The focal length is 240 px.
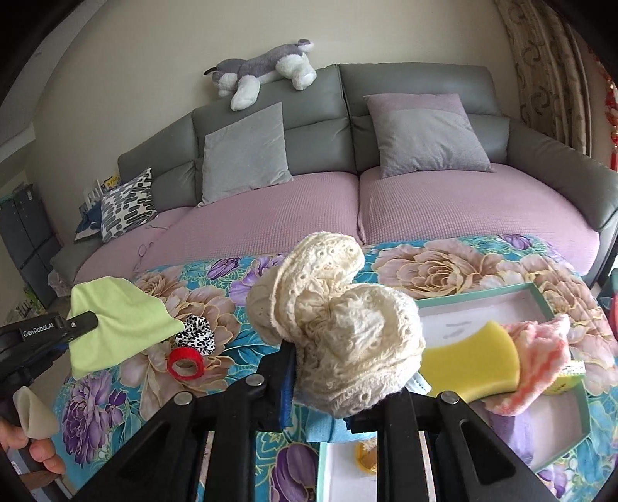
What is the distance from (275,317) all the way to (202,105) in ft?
5.037

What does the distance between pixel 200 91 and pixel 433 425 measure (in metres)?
1.638

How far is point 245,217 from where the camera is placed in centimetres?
63.7

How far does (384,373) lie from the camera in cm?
7.3

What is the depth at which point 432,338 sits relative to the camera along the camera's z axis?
0.804ft

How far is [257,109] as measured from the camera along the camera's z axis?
32.72 inches

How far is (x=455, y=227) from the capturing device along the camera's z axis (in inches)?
16.52

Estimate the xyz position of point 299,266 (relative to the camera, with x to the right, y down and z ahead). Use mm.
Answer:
(-6, -3, 104)

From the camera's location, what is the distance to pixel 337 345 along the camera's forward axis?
83 millimetres

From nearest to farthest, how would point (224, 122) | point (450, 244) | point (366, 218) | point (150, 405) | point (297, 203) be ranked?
point (150, 405), point (450, 244), point (366, 218), point (297, 203), point (224, 122)

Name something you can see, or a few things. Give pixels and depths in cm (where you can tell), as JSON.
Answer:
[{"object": "cream lace cloth", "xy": [340, 320]}, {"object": "floral tabletop", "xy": [444, 266], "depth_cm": 33.0}, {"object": "teal box", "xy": [523, 305]}, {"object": "grey sofa", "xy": [418, 79]}, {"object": "cream wall", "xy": [135, 77]}, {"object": "yellow sponge", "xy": [475, 359], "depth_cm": 17.0}]

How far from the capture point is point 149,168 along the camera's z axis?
1.032 meters

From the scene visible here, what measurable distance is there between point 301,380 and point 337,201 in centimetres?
58.4

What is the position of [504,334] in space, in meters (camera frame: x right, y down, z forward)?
(0.180, 0.059, 0.165)

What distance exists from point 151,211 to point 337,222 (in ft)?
3.416

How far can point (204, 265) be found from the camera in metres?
0.498

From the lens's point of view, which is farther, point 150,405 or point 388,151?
point 388,151

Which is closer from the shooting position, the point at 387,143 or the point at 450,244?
the point at 450,244
